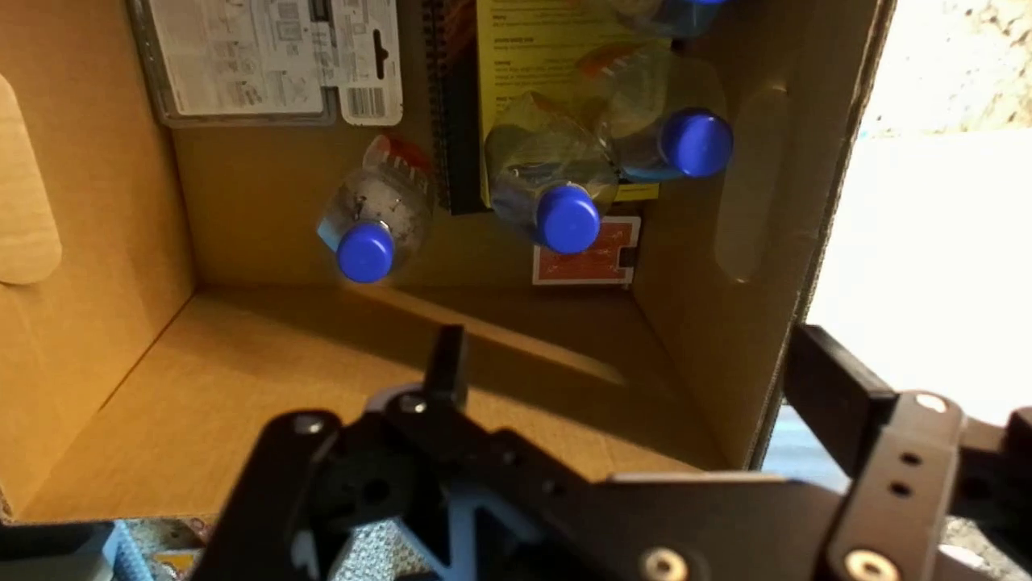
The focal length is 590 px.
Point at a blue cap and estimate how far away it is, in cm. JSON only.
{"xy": [568, 215], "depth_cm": 28.6}
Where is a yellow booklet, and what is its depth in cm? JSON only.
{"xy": [535, 33], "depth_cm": 41.8}
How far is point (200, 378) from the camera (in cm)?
39.4
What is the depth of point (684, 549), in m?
0.073
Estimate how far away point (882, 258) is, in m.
0.493
